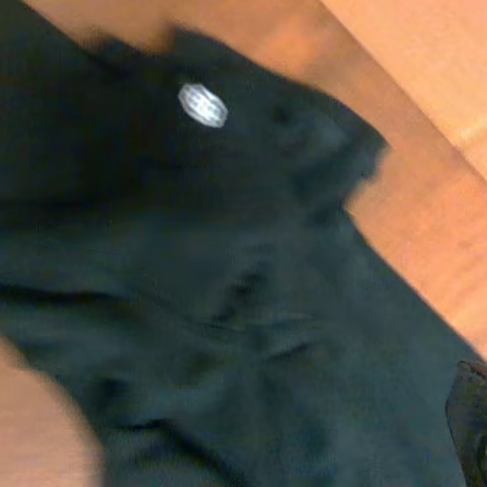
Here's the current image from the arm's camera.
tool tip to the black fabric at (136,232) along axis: 15 cm
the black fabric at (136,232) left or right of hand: Left
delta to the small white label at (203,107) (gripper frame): Left 1 cm, then up 2 cm, then forward 20 cm
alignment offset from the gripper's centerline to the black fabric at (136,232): Left 4 cm, then down 4 cm
